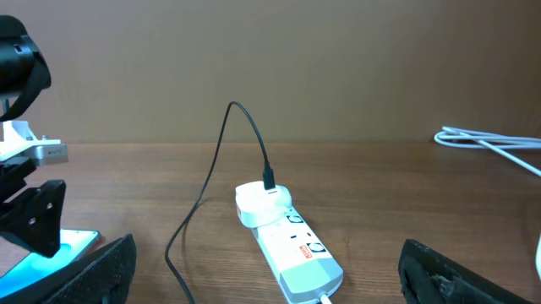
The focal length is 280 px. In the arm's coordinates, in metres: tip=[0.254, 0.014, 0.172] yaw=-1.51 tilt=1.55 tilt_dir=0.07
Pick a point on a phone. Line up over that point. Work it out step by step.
Phone: pixel (36, 266)
Spot straight below the gripper: below the picture
Error right in the picture ≈ -0.283 m
Error up in the picture ≈ 0.158 m
Picture right, in the arm's axes = (cos(yaw), sin(yaw)) = (cos(-1.51), sin(-1.51)) = (0.061, -0.998)
Picture up, in the arm's axes = (-sin(yaw), cos(yaw)) = (0.998, 0.061)
Move = error right × picture right + error up × picture up = -0.283 × (0.061, -0.998) + 0.158 × (0.998, 0.061) = (0.140, 0.292) m
Target = tip + move = (0.254, 0.014) + (0.140, 0.292) = (0.394, 0.306) m
Distance to move = √(0.140² + 0.292²) = 0.324 m
Lined up to begin with (within 0.02 m)? 0.324 ≥ 0.02, so no
